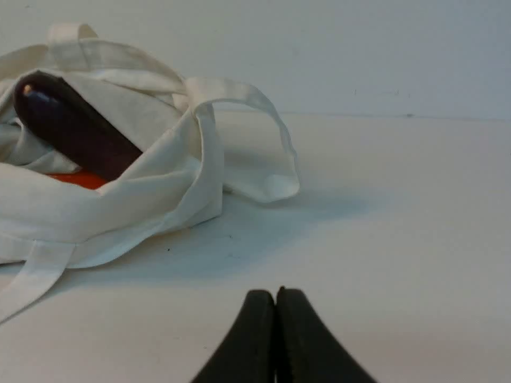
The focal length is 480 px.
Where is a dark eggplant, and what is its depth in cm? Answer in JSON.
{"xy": [56, 113], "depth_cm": 37.2}
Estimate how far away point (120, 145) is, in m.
0.394
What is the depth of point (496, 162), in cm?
53.1
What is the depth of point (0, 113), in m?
0.381
